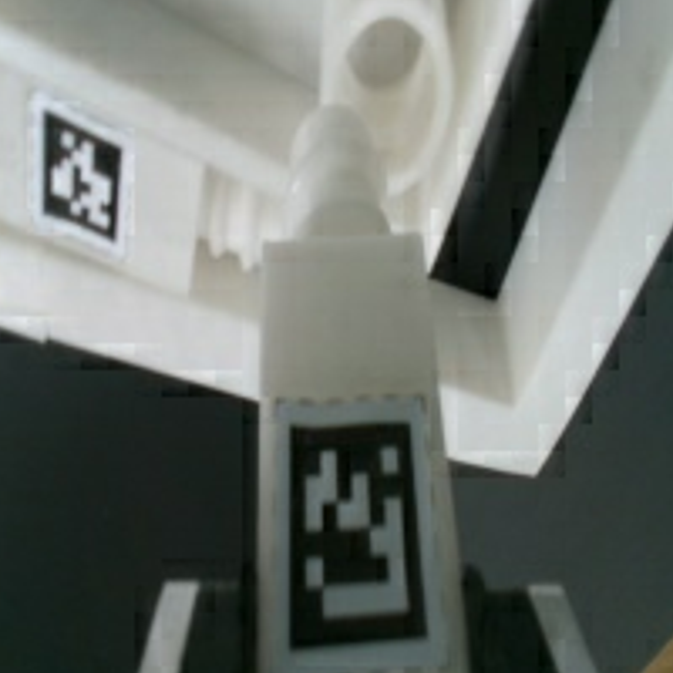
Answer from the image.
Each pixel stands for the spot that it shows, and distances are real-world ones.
<question>How far do you reckon the spot at x=671, y=45 is from the spot at x=109, y=193?</question>
<answer>roughly 14.3 cm</answer>
<question>Distance of the spot at x=556, y=324 from the lens?</question>
<answer>roughly 16.4 cm</answer>
<question>How far from the camera would you say the spot at x=250, y=509 is?</question>
<answer>roughly 25.4 cm</answer>
<question>How distant is the spot at x=250, y=509 from the spot at x=163, y=99?</question>
<answer>roughly 14.7 cm</answer>
